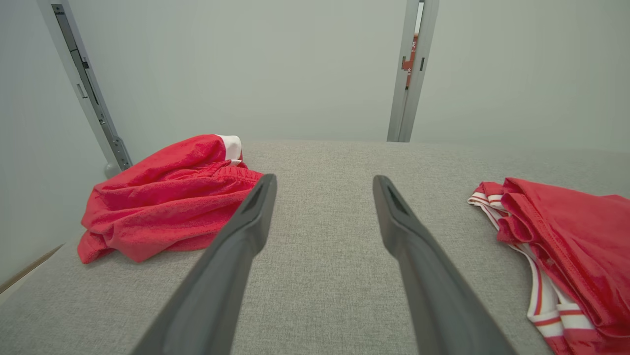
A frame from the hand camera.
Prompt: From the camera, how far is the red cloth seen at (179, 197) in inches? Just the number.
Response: 9.4

